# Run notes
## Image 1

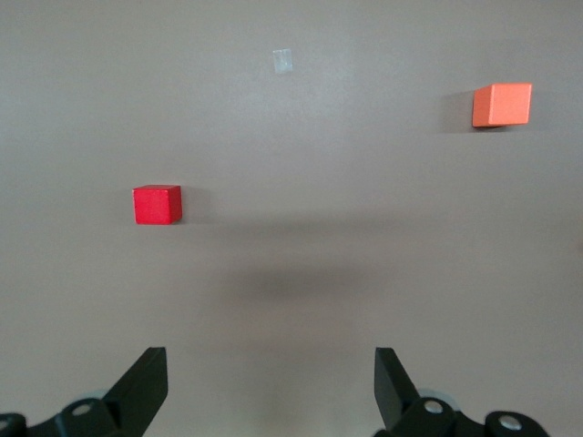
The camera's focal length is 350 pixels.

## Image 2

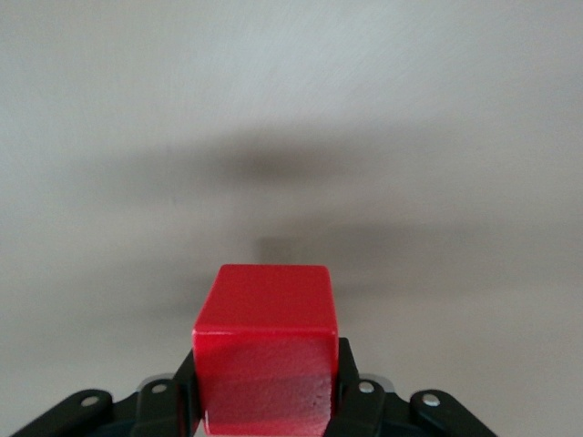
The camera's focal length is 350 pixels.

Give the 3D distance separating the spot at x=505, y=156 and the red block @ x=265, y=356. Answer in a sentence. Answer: The actual distance between the spot at x=505, y=156 and the red block @ x=265, y=356 is close to 6.6 inches.
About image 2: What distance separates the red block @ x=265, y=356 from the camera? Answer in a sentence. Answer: The range from the camera to the red block @ x=265, y=356 is 4.5 inches.
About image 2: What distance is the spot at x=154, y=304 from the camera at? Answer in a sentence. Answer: Measured from the camera, the spot at x=154, y=304 is 8.6 inches away.
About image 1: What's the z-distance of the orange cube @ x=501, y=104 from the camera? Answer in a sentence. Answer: Along the camera's viewing axis, the orange cube @ x=501, y=104 is 17.1 inches out.
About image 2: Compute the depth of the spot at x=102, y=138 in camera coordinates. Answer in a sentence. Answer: The distance from the camera to the spot at x=102, y=138 is 7.4 inches.
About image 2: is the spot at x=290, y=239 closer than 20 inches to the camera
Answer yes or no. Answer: Yes
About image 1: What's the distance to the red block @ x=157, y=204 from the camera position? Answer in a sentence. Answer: The depth of the red block @ x=157, y=204 is 18.3 inches.
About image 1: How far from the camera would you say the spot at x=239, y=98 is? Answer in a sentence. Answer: The camera is separated from the spot at x=239, y=98 by 18.9 inches.
